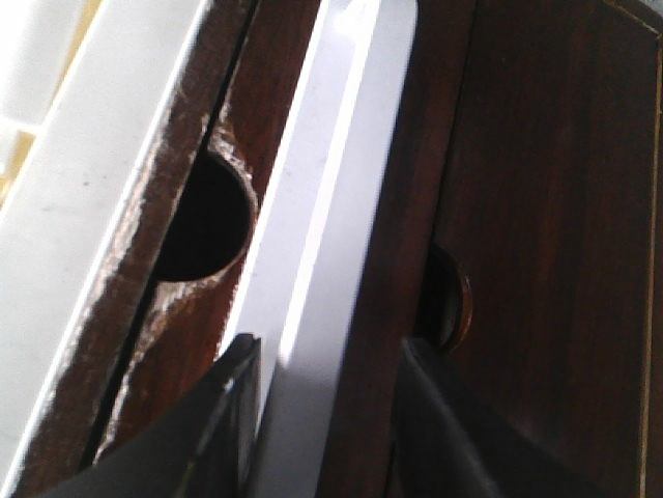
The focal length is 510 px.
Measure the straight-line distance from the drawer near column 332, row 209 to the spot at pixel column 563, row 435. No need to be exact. 125 mm
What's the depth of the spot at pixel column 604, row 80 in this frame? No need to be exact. 224 mm
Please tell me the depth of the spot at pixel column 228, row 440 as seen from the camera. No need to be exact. 86 mm
